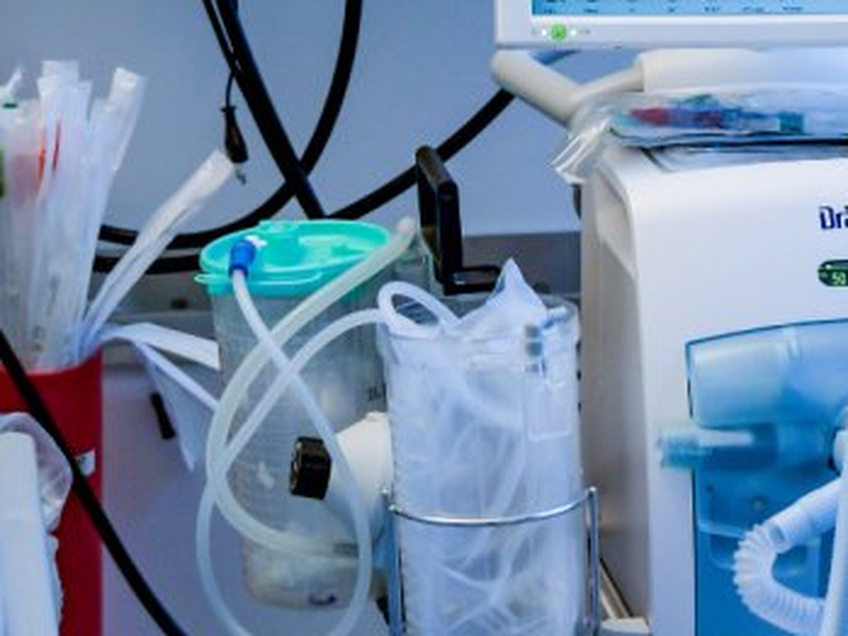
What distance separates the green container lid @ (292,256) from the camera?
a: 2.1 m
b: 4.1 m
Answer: a
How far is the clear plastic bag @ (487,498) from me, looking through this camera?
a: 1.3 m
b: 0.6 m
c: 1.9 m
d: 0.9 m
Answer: c
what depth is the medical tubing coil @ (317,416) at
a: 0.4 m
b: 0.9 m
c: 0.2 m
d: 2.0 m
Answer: d
